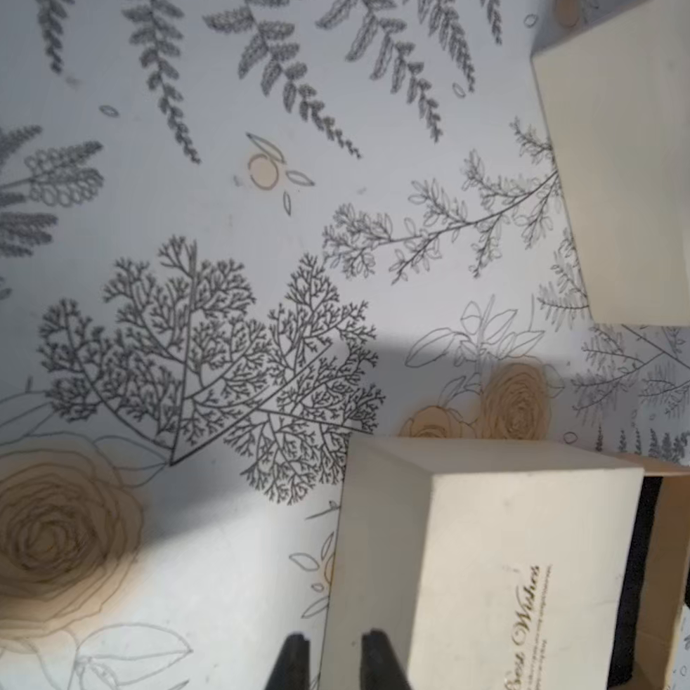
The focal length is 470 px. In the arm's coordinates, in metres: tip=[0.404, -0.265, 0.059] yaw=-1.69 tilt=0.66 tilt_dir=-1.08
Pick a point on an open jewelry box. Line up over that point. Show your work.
Open jewelry box: at (487, 602)
Where the gripper would land: (251, 575)
Gap right in the image ≈ 0.048 m
Gap up in the image ≈ -0.004 m
Image right, in the arm's axes = (cos(yaw), sin(yaw)) = (cos(-1.69), sin(-1.69)) = (-0.119, -0.993)
Image up, in the arm's axes = (-sin(yaw), cos(yaw)) = (0.993, -0.119)
Move = gap right · image right + gap up · image up = 0.048 · (-0.119, -0.993) + (-0.004) · (0.993, -0.119) = (-0.010, -0.047) m
Goal = tip + move = (0.404, -0.265) + (-0.010, -0.047) = (0.394, -0.312) m
Distance to move = √((-0.010)² + (-0.047)²) = 0.048 m
Lined up before the move (within 0.02 m)? 0.048 ≥ 0.02, so no
